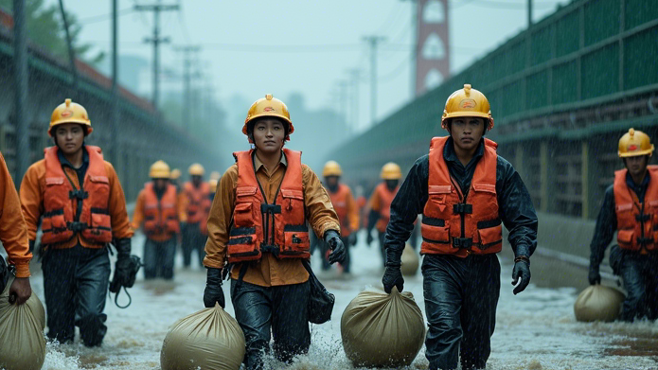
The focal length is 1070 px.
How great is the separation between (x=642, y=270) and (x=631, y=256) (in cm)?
16

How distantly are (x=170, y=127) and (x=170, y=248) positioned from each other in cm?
4440

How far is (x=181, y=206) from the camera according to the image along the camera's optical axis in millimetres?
19192

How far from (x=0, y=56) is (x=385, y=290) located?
45.6 feet

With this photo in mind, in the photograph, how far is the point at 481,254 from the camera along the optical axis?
23.8 ft

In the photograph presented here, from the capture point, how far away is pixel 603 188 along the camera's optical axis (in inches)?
800

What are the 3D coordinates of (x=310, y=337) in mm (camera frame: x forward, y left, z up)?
(7630, 135, -1090)

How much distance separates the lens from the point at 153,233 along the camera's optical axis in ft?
56.8

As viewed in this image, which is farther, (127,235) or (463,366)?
(127,235)

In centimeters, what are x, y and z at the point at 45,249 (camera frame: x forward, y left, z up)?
(917, 246, -56)

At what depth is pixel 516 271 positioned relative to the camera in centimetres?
708

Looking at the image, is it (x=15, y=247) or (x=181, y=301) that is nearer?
(x=15, y=247)

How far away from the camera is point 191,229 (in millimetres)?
20356

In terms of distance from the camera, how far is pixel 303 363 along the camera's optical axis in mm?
7431

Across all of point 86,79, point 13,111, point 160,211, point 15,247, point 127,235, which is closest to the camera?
point 15,247

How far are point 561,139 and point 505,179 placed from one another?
16533 millimetres

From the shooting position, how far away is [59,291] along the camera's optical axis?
29.8ft

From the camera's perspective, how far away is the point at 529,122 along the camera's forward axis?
91.1 feet

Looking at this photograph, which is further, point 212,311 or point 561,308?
point 561,308

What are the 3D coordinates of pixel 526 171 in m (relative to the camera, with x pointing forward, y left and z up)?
(27.41, -5.00, 0.33)

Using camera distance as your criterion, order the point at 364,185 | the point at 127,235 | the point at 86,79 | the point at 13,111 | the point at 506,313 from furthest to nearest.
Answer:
1. the point at 364,185
2. the point at 86,79
3. the point at 13,111
4. the point at 506,313
5. the point at 127,235

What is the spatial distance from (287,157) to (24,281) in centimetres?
202

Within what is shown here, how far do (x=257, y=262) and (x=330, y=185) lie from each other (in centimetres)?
1098
